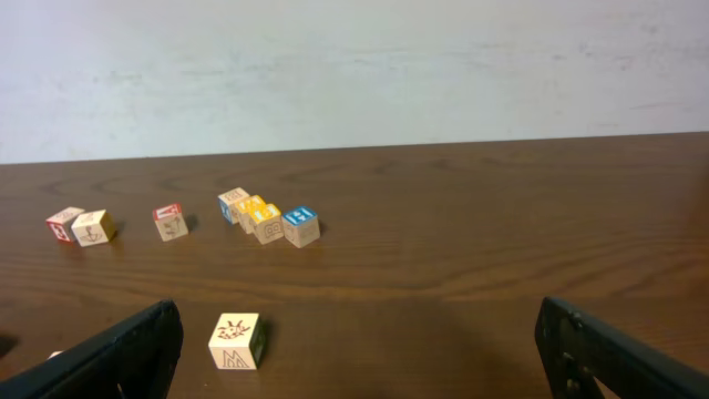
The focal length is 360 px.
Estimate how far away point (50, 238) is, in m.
0.440
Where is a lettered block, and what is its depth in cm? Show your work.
Position in the image: (60, 222)
Edge pixels: (58, 238), (67, 208)
Apparent span = √((67 − 58)² + (238 − 208)²) = 31 px
Real span ≈ 3.7 cm
Depth = focal length × real span / apparent span = 360 × 3.7 / 31 = 43.0 cm
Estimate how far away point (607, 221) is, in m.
0.396
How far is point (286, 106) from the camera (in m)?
0.576
